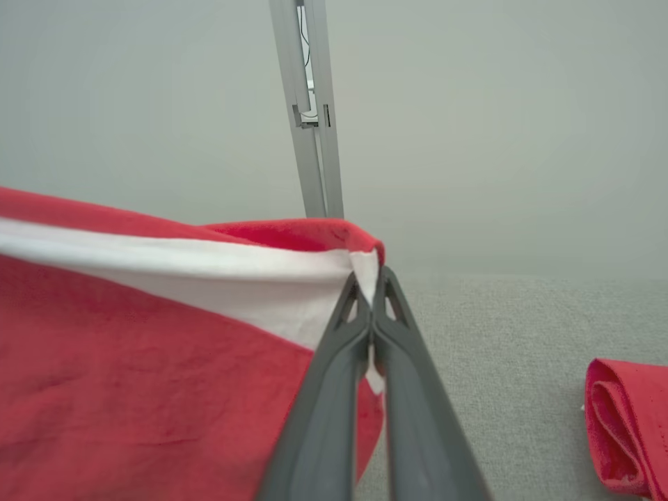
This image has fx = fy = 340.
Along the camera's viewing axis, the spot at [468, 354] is 26.0 centimetres out.
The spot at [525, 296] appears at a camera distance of 32.3 centimetres.
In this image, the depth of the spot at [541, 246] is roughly 59.0 centimetres.
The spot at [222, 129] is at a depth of 61.7 centimetres.
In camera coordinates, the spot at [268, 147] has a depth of 61.6 centimetres.
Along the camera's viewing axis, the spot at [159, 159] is 68.0 centimetres out.
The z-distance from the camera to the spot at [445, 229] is 61.9 centimetres.
